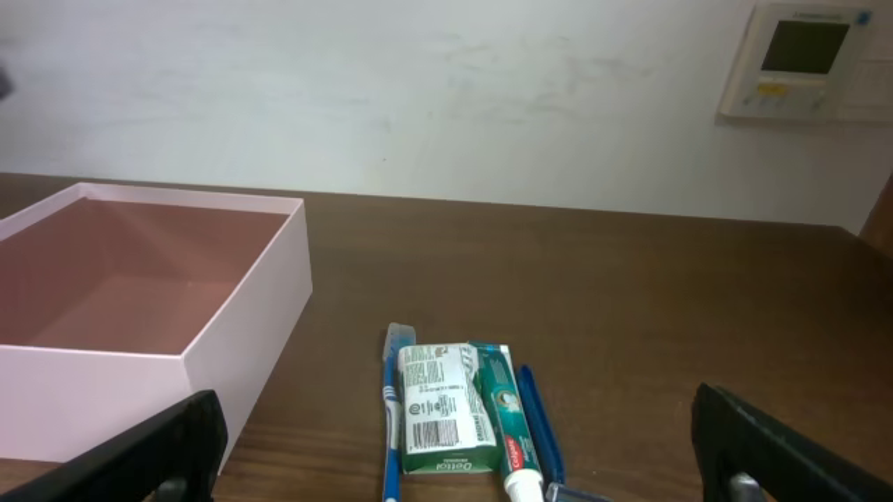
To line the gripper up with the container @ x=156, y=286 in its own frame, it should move 263mm to the left and 130mm down.
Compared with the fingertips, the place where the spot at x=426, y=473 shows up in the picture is lower.
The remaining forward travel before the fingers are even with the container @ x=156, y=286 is 286mm.
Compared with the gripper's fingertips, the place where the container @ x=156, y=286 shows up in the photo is higher.
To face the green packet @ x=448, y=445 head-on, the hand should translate 3mm to the right and 132mm down.
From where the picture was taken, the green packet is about 251mm away.
